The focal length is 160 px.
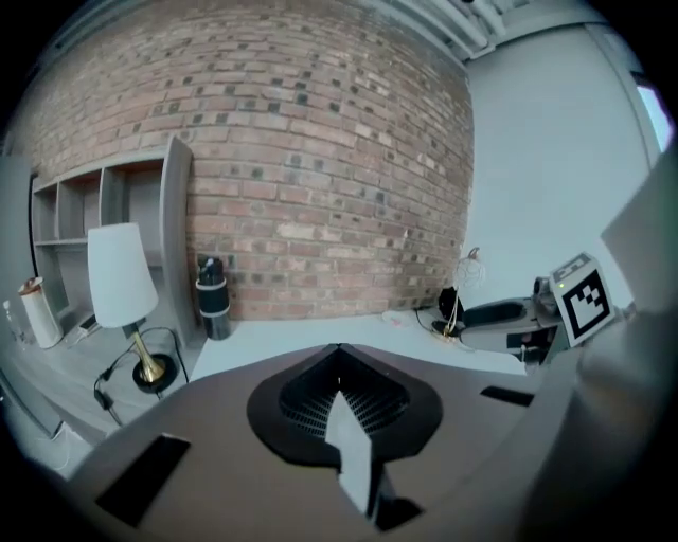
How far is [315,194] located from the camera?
1.669 ft

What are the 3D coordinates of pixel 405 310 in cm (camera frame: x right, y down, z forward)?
(36.2, 22.4, 82.4)

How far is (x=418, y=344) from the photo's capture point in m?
0.559

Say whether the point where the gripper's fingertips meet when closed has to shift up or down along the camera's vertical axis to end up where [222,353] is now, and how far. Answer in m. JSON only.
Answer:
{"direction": "down", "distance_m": 0.192}

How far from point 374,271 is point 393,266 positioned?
10.4cm

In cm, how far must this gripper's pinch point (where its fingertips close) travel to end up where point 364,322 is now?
60.5

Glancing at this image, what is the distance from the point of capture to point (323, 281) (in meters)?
0.613

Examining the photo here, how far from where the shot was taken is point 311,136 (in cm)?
44.1

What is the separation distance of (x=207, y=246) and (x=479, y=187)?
1412 millimetres

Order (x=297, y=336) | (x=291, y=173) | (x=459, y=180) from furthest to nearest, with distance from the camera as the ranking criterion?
(x=459, y=180), (x=297, y=336), (x=291, y=173)

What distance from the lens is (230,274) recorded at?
0.486 m

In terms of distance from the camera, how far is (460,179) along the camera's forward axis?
726 millimetres

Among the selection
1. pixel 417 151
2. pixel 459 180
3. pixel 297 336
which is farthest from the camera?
pixel 459 180

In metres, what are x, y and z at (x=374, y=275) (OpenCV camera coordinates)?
(0.156, 0.026, 0.691)

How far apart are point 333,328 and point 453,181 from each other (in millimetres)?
988

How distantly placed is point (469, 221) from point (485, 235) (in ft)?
0.462

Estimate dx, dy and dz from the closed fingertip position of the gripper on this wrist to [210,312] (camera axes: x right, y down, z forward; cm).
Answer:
(-37.6, 7.0, 26.9)

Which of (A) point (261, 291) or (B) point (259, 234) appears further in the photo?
(A) point (261, 291)

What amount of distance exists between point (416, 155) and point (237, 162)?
720 mm

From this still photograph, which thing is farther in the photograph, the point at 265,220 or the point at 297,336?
the point at 297,336

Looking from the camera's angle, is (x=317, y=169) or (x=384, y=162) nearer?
(x=317, y=169)

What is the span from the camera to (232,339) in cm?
44.2

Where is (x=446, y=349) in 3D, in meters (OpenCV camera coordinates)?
(0.431, 0.322, 0.531)

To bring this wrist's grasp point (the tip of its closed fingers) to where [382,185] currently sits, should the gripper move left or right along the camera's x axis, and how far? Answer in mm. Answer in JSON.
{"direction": "right", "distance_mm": 167}

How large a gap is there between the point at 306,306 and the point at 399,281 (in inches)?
18.01

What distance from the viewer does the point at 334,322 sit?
0.650 meters

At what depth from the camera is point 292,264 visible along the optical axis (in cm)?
55.2
